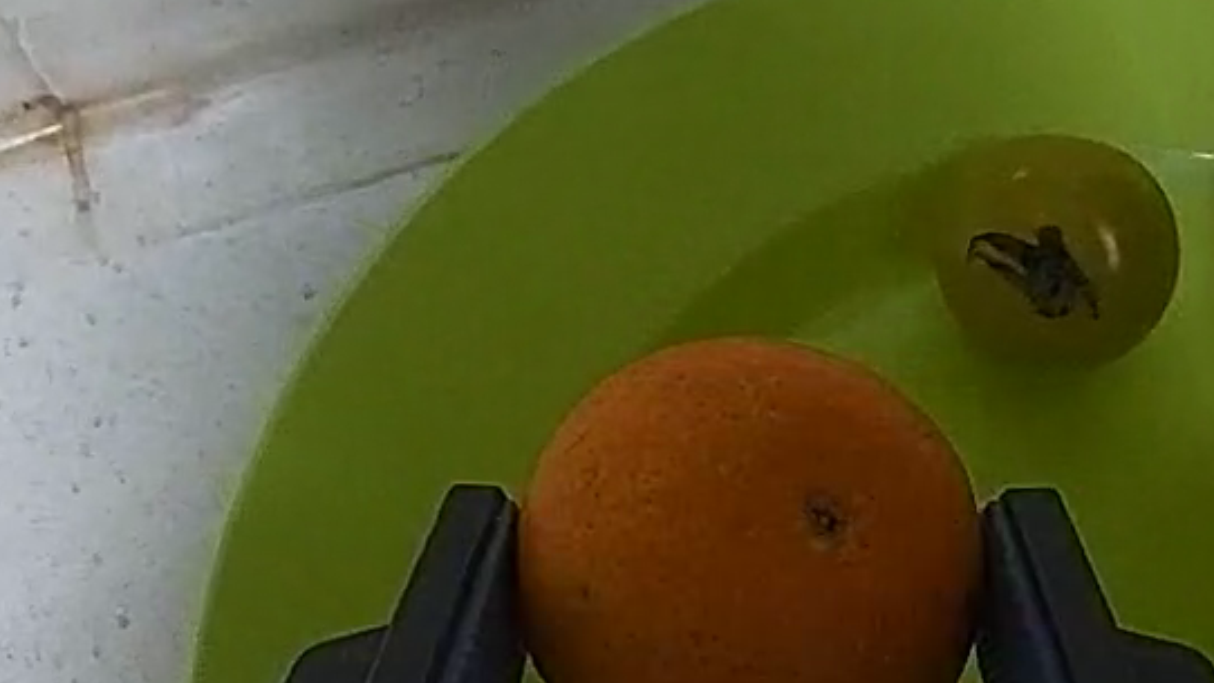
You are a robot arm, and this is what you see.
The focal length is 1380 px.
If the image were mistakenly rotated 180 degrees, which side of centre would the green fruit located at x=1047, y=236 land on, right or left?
left
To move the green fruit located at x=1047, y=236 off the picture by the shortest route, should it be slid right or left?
right
